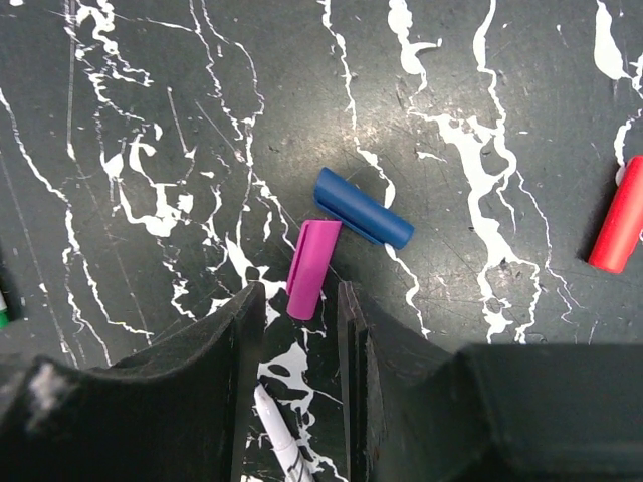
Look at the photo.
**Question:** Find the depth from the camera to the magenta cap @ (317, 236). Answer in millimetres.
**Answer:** 150 mm

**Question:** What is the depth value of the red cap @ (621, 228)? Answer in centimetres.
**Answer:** 14.1 cm

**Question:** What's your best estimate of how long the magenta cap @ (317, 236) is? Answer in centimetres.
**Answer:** 4.1 cm

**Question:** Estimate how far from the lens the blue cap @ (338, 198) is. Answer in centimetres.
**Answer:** 14.7 cm

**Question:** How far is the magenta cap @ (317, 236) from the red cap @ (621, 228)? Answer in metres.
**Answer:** 0.110 m

